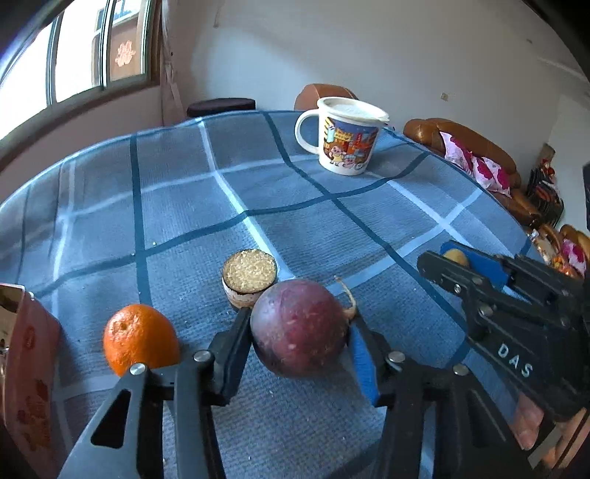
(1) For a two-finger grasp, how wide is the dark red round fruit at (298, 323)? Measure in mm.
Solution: 44mm
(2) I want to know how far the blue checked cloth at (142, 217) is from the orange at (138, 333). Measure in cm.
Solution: 15.5cm
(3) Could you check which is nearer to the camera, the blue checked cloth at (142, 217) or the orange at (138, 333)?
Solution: the orange
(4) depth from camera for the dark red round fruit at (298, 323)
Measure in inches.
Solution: 3.6in
